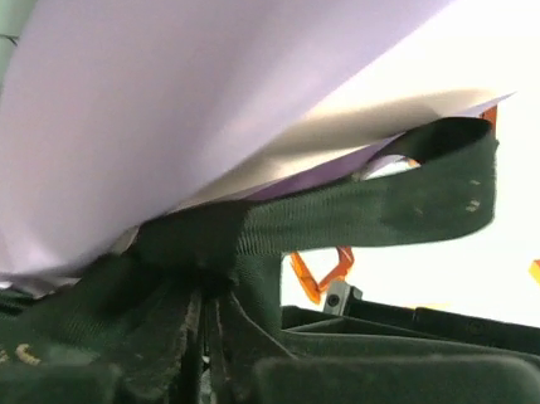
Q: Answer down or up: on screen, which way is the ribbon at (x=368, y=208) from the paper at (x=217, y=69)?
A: down
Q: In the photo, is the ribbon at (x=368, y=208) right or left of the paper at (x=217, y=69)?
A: right
